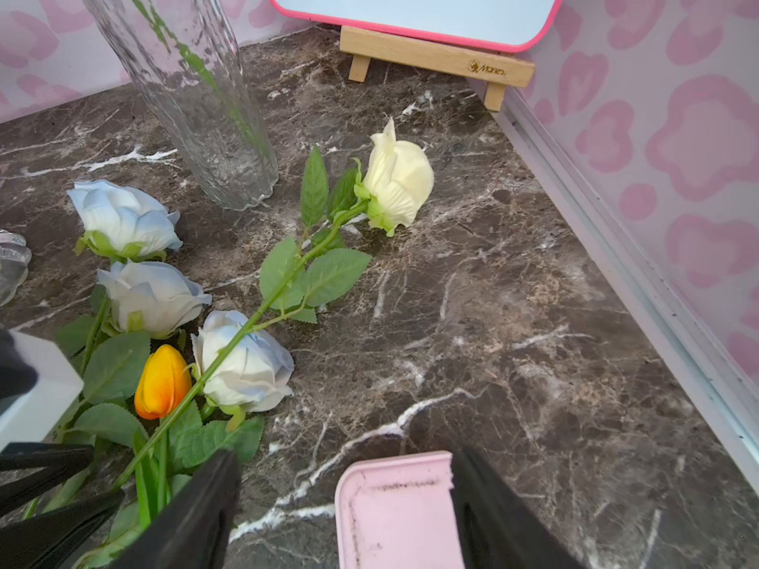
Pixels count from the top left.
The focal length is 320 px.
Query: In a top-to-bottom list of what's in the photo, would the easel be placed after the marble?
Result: no
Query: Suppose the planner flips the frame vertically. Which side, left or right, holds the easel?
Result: right
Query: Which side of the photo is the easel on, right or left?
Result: right
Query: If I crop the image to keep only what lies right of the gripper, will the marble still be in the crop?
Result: yes
